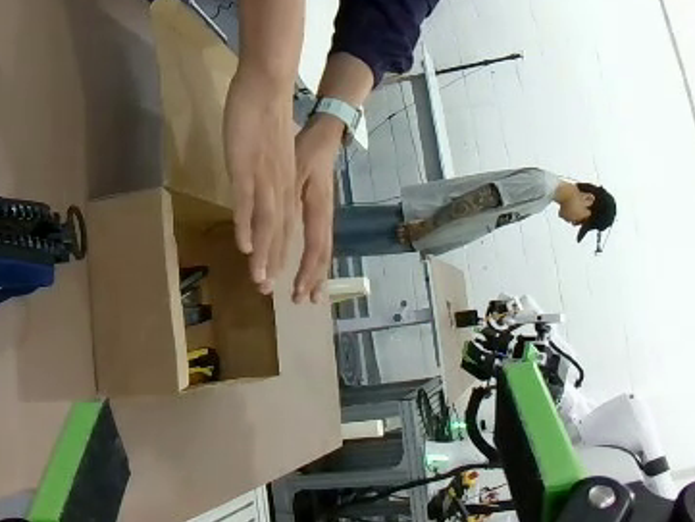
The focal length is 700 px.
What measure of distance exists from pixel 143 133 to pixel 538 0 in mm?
4301

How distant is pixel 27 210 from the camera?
40.2 centimetres

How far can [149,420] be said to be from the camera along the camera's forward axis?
2.185 feet

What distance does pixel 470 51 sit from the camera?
14.845ft

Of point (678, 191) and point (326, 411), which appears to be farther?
point (678, 191)

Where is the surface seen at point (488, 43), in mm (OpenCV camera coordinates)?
(967, -1452, 4493)

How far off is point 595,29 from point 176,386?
443.4cm

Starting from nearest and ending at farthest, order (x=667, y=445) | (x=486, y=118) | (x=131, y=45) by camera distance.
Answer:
1. (x=131, y=45)
2. (x=667, y=445)
3. (x=486, y=118)

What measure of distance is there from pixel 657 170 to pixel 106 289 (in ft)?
13.666

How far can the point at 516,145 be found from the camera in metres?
4.390

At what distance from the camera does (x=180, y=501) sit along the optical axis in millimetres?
694

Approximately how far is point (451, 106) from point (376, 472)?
2.653 m

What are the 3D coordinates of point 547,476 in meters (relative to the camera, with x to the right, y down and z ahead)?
(0.034, 0.037, 0.112)

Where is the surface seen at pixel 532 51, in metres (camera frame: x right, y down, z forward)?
(1.248, -1.372, 4.391)

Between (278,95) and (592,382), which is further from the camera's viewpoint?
(592,382)

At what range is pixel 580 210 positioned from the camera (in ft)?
9.244

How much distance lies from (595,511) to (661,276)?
439.1cm

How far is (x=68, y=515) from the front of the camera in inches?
4.26

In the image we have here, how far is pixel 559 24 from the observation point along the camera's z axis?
14.267 feet

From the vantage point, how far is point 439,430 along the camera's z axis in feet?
9.745

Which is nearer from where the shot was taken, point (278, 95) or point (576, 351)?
point (278, 95)

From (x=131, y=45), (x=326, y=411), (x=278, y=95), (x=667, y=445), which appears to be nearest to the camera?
(x=278, y=95)

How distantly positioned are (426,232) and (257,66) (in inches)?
91.68
